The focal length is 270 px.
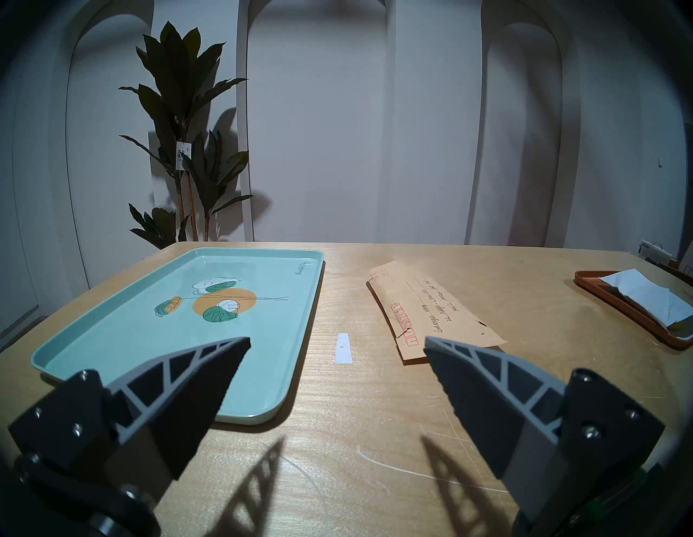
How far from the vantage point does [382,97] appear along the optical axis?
142.3cm

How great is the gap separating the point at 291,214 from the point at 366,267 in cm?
126.8

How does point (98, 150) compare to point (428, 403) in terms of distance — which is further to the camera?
point (98, 150)

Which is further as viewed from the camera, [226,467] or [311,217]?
[311,217]

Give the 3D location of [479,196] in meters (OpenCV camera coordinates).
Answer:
(0.914, -0.466, 1.675)

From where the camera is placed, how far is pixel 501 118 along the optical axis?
59.73 inches

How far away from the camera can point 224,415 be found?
150mm

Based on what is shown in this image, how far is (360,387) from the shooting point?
194 mm

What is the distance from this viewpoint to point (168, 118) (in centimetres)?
102.2

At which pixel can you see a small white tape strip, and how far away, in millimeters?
(344,348), 239 millimeters

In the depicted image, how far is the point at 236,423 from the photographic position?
0.160m

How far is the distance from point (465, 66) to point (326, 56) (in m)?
0.765

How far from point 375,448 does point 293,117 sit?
162.7cm

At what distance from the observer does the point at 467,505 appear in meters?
0.111

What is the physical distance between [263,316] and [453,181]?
1477mm

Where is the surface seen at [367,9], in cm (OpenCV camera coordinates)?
(14.6, -146.0, 125.2)

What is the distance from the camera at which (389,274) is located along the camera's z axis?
0.342m

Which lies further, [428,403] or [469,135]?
[469,135]
